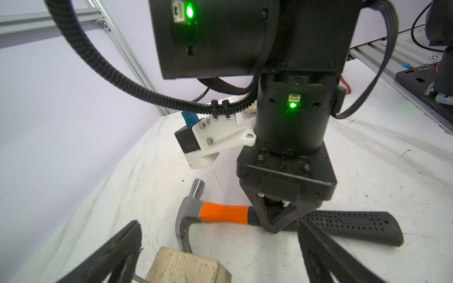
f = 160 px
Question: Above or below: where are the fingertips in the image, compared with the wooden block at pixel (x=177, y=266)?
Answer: above

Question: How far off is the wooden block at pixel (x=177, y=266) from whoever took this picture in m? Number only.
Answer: 0.165

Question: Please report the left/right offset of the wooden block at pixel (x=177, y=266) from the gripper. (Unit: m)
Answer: 0.047 to the left

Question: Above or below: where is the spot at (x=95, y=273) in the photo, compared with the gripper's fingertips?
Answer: below

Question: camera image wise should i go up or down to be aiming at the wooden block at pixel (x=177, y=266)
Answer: down

